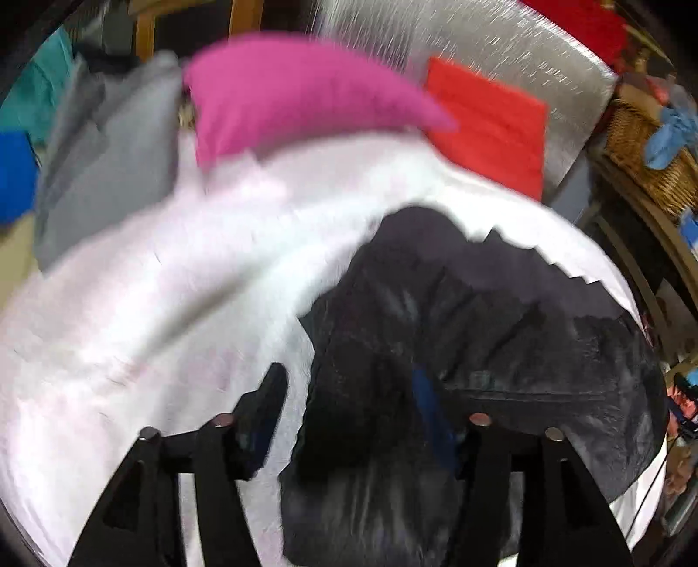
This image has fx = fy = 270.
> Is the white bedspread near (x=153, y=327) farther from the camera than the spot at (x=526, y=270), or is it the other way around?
the spot at (x=526, y=270)
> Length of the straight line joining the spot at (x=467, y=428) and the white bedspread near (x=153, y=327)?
0.261 m
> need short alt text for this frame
A two-fingered gripper over a white-covered surface with black fabric laid on it.
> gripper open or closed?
It's open, with the two fingers spread apart.
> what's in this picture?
A black piece of fabric or clothing lies on a white cover, with a pink pillow, a flat red item and grey cloth behind it, a wicker basket off to the right, and two dark gripper fingers in front.
